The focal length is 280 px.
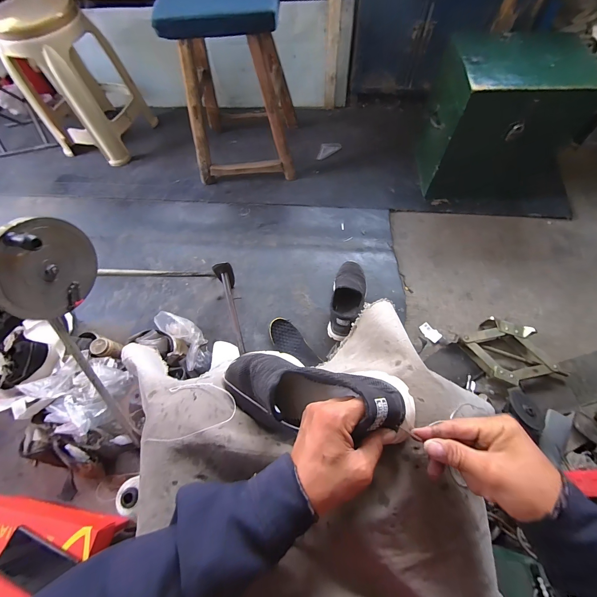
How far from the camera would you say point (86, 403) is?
66.2 cm

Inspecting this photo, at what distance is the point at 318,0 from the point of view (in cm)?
92.2

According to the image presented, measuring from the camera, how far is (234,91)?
1265mm

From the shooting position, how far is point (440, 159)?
895 millimetres

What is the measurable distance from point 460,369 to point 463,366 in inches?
0.64

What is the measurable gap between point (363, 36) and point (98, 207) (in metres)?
1.121

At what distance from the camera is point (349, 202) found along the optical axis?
3.435ft

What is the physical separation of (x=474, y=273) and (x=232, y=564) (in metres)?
0.984

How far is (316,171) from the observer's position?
44.34 inches

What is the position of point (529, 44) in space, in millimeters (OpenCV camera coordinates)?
(614, -676, 756)

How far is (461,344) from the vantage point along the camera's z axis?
0.793m

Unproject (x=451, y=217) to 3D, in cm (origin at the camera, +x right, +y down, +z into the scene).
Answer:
(54.4, -28.9, 101.3)

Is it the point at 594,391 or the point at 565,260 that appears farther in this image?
the point at 565,260

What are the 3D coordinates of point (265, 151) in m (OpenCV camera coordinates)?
(-0.148, -0.664, 1.289)

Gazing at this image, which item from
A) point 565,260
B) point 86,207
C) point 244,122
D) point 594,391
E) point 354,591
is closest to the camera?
point 354,591

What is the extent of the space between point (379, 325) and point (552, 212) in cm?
96.5

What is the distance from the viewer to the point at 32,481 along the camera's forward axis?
2.253 feet

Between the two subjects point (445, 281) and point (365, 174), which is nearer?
point (445, 281)

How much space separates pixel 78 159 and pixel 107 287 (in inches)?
25.20

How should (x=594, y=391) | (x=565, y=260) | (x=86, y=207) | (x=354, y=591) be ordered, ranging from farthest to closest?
1. (x=86, y=207)
2. (x=565, y=260)
3. (x=594, y=391)
4. (x=354, y=591)

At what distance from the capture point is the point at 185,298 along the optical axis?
2.889 ft

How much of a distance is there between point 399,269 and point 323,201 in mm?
377

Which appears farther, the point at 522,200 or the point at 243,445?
the point at 522,200
